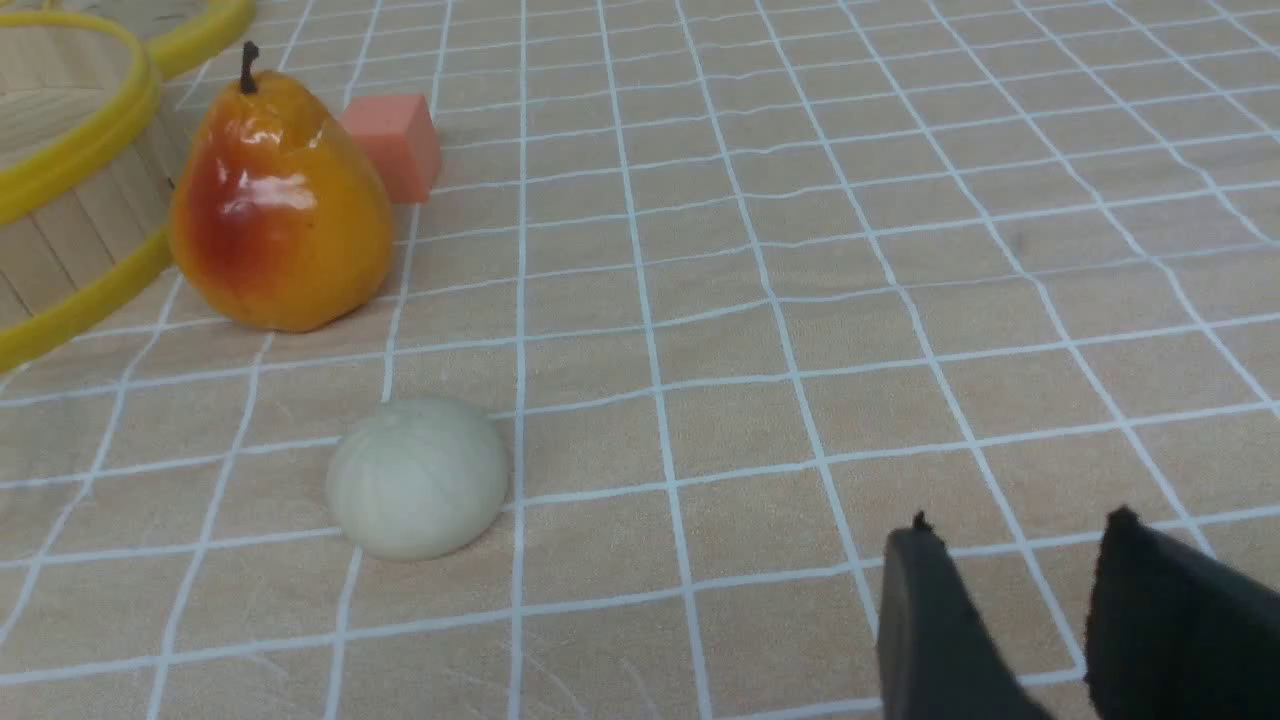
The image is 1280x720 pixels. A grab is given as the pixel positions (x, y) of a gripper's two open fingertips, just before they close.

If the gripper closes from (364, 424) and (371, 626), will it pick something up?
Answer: Yes

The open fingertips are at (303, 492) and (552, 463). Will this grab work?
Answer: Yes

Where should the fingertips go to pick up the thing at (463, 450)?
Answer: [[304, 545], [542, 448]]

